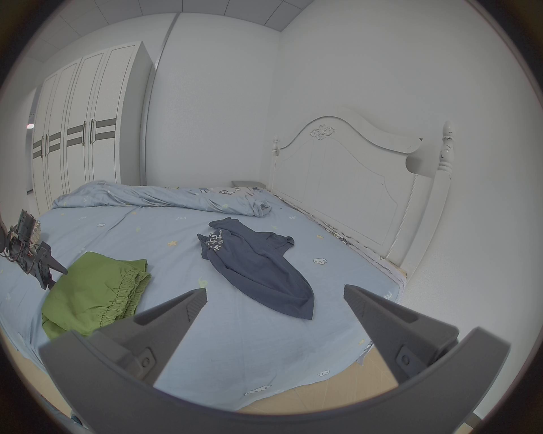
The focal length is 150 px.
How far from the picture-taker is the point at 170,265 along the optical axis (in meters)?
0.356

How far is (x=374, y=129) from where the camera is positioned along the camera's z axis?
52.0cm

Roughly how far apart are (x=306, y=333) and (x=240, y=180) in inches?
76.64

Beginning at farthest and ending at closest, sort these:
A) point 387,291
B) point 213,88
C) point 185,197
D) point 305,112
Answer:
point 213,88 → point 305,112 → point 185,197 → point 387,291

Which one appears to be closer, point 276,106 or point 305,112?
point 305,112

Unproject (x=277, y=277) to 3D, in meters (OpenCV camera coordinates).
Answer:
(0.017, 0.162, 0.378)

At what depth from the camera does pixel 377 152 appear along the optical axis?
536 millimetres

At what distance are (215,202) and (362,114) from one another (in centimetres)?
91.7

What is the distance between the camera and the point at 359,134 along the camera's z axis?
1.981 ft

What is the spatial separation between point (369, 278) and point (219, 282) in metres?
0.464

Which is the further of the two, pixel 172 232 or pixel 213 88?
pixel 213 88

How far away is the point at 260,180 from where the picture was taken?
2003 millimetres

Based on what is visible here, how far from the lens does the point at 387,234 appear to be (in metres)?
0.527

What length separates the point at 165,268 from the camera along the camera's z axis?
34.1 centimetres

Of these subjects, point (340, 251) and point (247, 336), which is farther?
point (340, 251)

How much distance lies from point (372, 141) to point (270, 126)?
1.453 m

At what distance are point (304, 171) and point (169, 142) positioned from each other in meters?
1.637

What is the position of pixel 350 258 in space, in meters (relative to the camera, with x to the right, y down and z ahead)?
(0.307, 0.161, 0.517)

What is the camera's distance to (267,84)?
62.09 inches

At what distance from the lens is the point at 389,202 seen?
51.3 centimetres

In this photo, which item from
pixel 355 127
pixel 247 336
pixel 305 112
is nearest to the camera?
pixel 247 336

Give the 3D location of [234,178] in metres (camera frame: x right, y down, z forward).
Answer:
(-0.510, -0.532, 1.923)

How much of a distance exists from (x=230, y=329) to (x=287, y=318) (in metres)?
0.119
